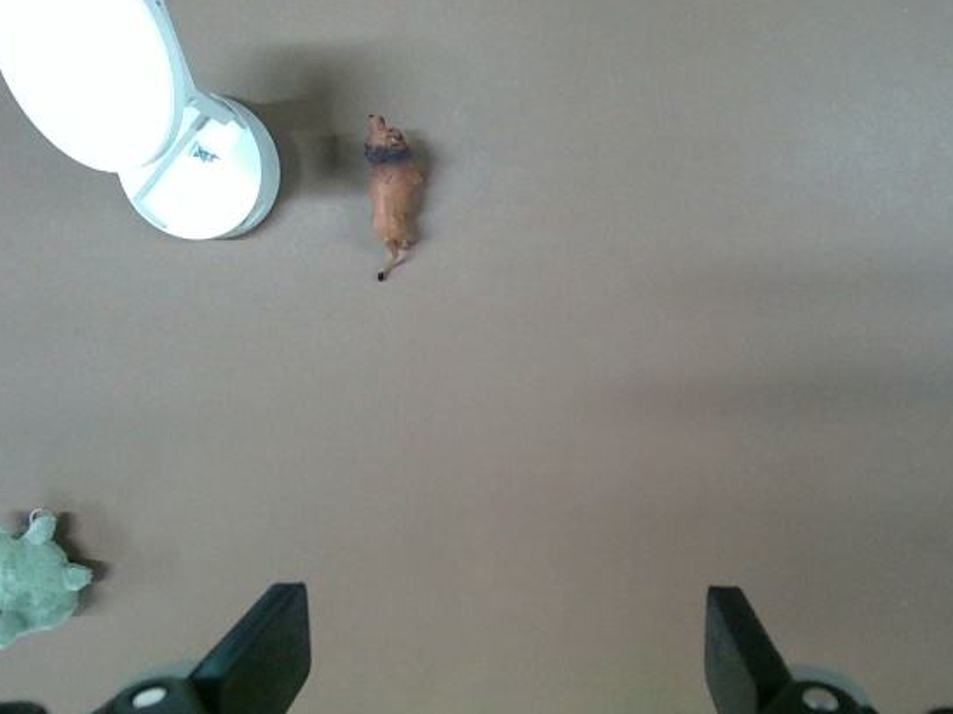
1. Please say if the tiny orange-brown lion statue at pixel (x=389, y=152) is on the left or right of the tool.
Confirmed: left.
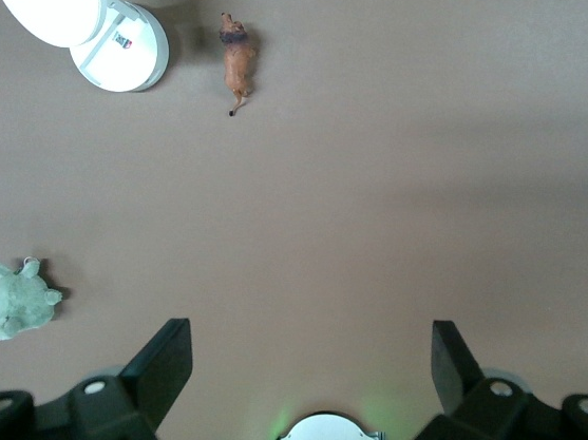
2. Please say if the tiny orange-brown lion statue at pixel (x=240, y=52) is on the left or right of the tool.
Confirmed: left.
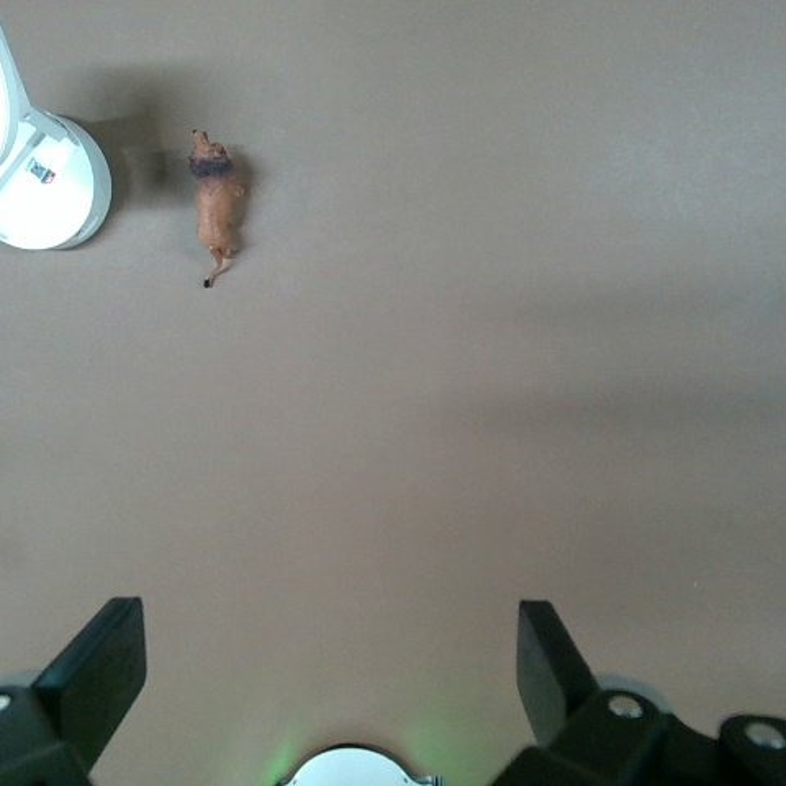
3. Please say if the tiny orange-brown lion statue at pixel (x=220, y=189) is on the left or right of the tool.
Confirmed: left.
